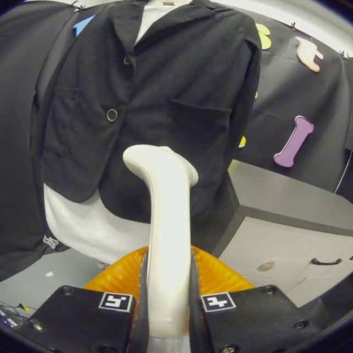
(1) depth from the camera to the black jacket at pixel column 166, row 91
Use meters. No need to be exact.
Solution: I'd say 0.26 meters.
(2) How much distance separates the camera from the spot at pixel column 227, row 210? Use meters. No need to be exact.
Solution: I'd say 0.26 meters.
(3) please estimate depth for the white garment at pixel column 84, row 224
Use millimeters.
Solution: 334 millimeters from the camera.
